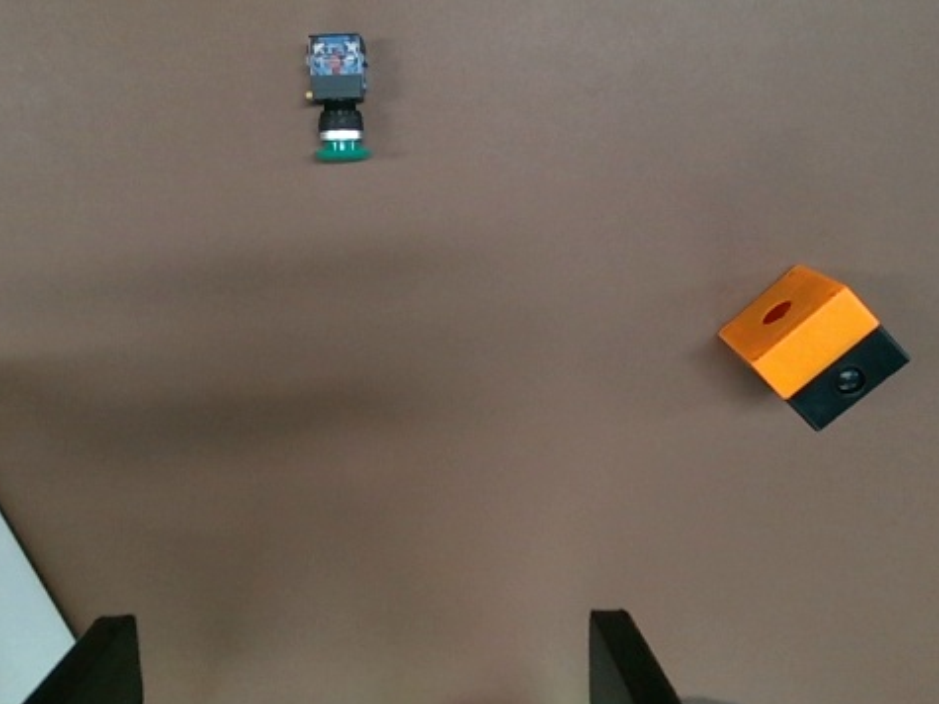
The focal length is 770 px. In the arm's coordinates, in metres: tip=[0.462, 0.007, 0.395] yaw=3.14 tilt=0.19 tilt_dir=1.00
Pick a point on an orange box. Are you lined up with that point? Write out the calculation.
Orange box: pixel (807, 345)
Spot straight below the gripper: (451, 278)
Error right in the picture ≈ 0.221 m
Error up in the picture ≈ -0.027 m
Picture right, in the arm's axes = (cos(yaw), sin(yaw)) = (cos(3.14), sin(3.14)) = (-1.000, 0.002)
Picture up, in the arm's axes = (-sin(yaw), cos(yaw)) = (-0.002, -1.000)
Move = error right * picture right + error up * picture up = 0.221 * (-1.000, 0.002) + (-0.027) * (-0.002, -1.000) = (-0.221, 0.027) m
New position = tip + move = (0.462, 0.007) + (-0.221, 0.027) = (0.241, 0.034) m
Length of the move = sqrt((-0.221)^2 + 0.027^2) = 0.223 m
Lined up (within 0.02 m)? 0.223 >= 0.02, so no
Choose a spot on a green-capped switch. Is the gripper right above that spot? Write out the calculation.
Green-capped switch: pixel (339, 91)
Spot straight below the gripper: (451, 278)
Error right in the picture ≈ -0.070 m
Error up in the picture ≈ 0.127 m
Picture right, in the arm's axes = (cos(yaw), sin(yaw)) = (cos(3.14), sin(3.14)) = (-1.000, 0.002)
Picture up, in the arm's axes = (-sin(yaw), cos(yaw)) = (-0.002, -1.000)
Move = error right * picture right + error up * picture up = -0.070 * (-1.000, 0.002) + 0.127 * (-0.002, -1.000) = (0.070, -0.127) m
New position = tip + move = (0.462, 0.007) + (0.070, -0.127) = (0.532, -0.120) m
Length of the move = sqrt(0.070^2 + (-0.127)^2) = 0.145 m
Lined up (within 0.02 m)? 0.145 >= 0.02, so no
